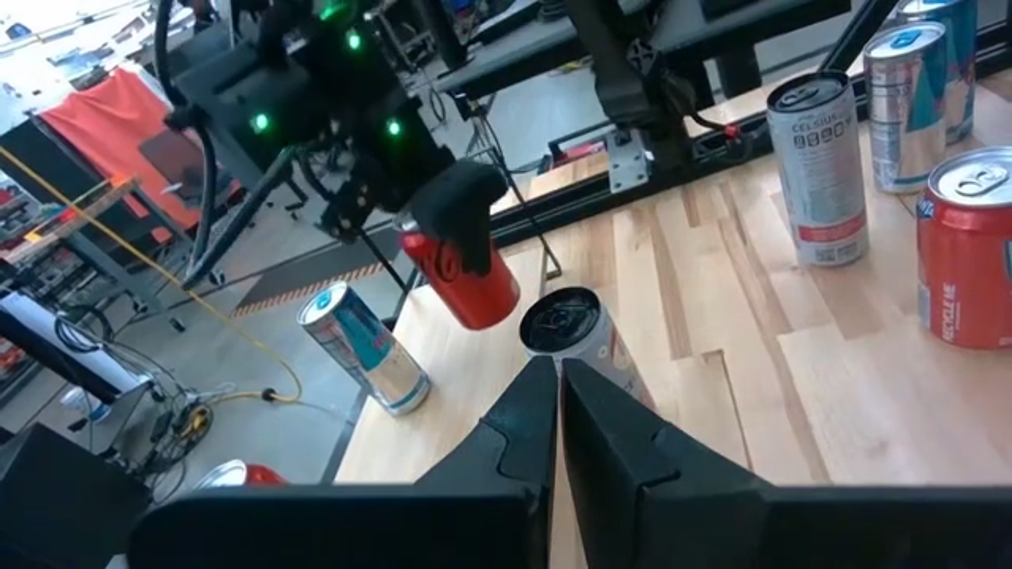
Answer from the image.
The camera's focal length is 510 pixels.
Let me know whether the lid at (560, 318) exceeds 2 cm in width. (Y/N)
Y
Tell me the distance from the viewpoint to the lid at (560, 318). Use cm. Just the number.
31.9
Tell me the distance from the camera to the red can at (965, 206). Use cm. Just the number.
28.6
